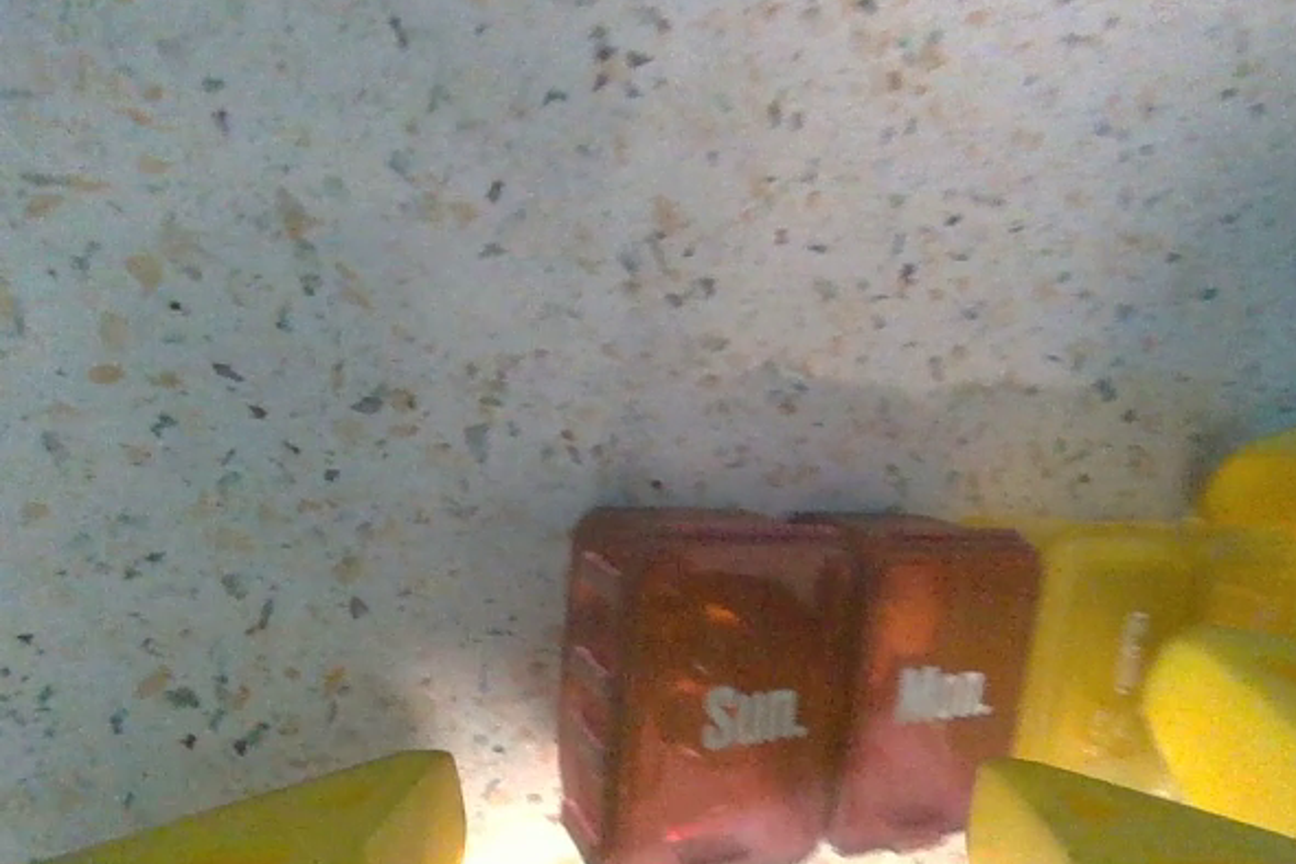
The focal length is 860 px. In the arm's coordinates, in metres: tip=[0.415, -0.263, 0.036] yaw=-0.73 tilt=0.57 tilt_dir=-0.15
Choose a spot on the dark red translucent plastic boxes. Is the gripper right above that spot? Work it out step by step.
Dark red translucent plastic boxes: pixel (757, 698)
Going straight down, the gripper lands at: (713, 801)
Error right in the picture ≈ 0.005 m
Error up in the picture ≈ 0.012 m
Picture right, in the arm's axes = (cos(yaw), sin(yaw)) = (cos(-0.73), sin(-0.73)) = (0.745, -0.667)
Picture up, in the arm's axes = (-sin(yaw), cos(yaw)) = (0.667, 0.745)
Move = error right × picture right + error up × picture up = 0.005 × (0.745, -0.667) + 0.012 × (0.667, 0.745) = (0.012, 0.006) m
Target = tip + move = (0.415, -0.263) + (0.012, 0.006) = (0.427, -0.257) m
Length of the move = √(0.012² + 0.006²) = 0.013 m
Lined up (within 0.02 m)? 0.013 < 0.02, so yes
